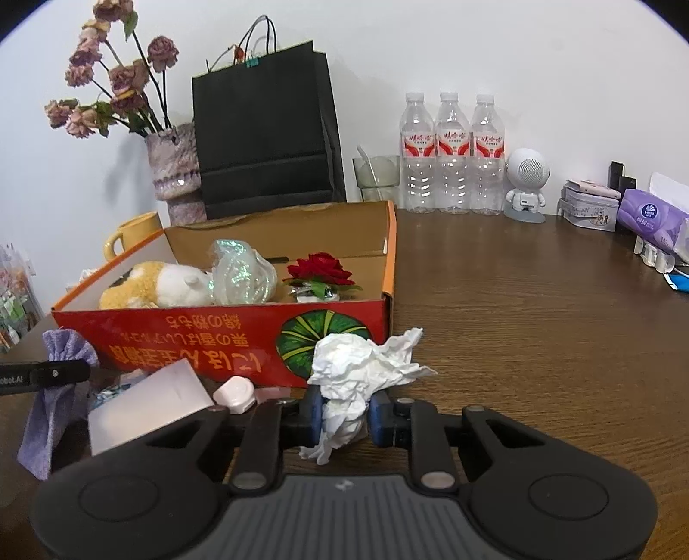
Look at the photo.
> Measured from the camera, is the point at 229,524 farther than the point at 417,218? Return a boolean.
False
> Is the point at 417,266 nearer to the point the photo was taken from than the point at 432,191? Return a boolean.
True
> Measure the straight-line distance from the point at 432,191 to the point at 221,453. (in cm) Roughly is fine. Answer in a sentence.
The distance is about 56cm.
> For the point at 99,277 and the point at 594,370, whose distance to the camera is larger? Answer in a sentence.
The farther one is the point at 99,277.
> Work out how far the point at 221,453 is from the camera's viewpoint. (in cm) Roughly is fine. Tell me briefly.
7cm, roughly.
> Say how far the point at 99,277 is from the point at 417,218. (in cm) Roughly is fine. Tell me briefly.
49cm
